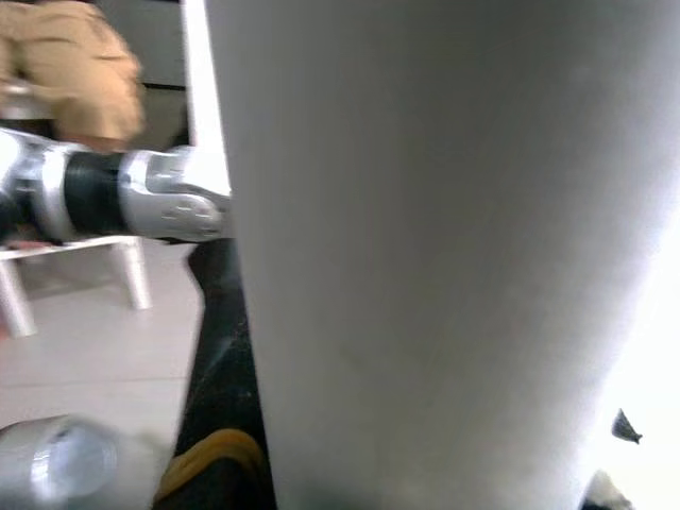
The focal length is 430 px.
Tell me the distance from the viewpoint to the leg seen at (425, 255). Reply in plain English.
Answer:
Measured from the camera, the leg seen at (425, 255) is 4.7 cm away.
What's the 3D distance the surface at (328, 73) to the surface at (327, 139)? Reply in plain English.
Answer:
Taking depth into account, the surface at (328, 73) and the surface at (327, 139) are 0.7 cm apart.
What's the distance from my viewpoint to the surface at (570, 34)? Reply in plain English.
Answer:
The surface at (570, 34) sits 4.1 cm from the camera.
